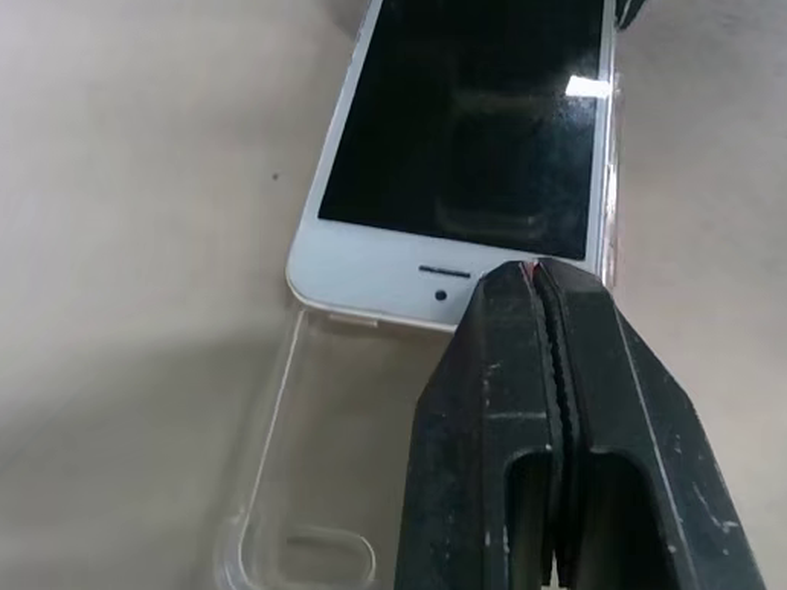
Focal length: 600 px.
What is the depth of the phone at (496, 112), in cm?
12.0
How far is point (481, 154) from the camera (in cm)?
11.6
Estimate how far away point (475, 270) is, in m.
0.106
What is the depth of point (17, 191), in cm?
12.0
